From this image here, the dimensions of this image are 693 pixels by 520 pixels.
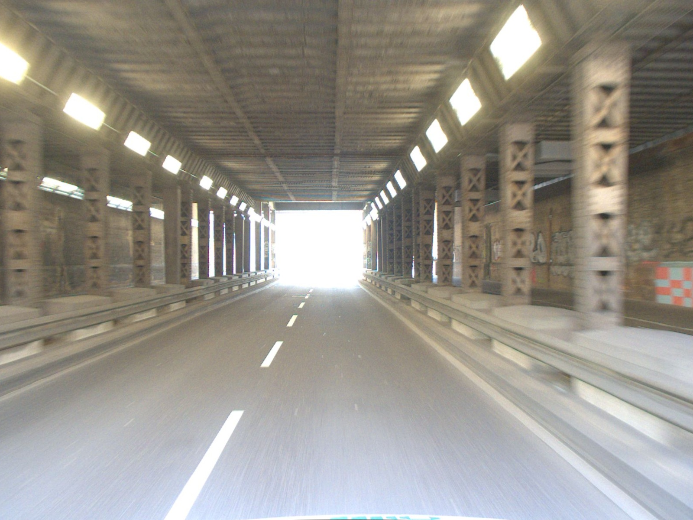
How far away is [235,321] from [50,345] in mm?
6573

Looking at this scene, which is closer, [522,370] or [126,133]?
[522,370]

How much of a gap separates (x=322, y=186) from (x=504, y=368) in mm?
24519

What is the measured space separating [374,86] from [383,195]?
1855 centimetres

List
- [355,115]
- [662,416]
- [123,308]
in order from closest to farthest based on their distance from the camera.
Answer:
1. [662,416]
2. [123,308]
3. [355,115]

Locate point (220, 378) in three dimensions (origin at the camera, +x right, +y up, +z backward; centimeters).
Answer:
(-162, -145, -901)

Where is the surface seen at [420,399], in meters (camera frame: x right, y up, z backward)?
(0.82, -1.46, -7.70)

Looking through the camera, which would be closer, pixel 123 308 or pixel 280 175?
pixel 123 308

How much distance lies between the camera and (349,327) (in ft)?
51.1

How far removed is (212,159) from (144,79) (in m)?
9.97

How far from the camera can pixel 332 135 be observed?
1914 centimetres

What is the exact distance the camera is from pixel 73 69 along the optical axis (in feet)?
39.9

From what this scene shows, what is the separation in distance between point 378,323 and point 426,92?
211 inches

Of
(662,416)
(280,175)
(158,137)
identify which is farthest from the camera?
(280,175)

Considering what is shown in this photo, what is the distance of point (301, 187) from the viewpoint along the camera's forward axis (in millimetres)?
33137

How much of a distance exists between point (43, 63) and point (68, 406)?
19.5 ft

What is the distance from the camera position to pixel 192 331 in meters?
15.2

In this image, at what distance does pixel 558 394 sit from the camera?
23.0 feet

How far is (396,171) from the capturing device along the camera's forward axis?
82.4ft

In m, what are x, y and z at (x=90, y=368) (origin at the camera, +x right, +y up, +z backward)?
(-3.73, -1.51, -10.20)

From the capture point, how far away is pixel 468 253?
14525mm

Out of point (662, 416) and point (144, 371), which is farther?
point (144, 371)

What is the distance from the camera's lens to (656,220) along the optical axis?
6894mm
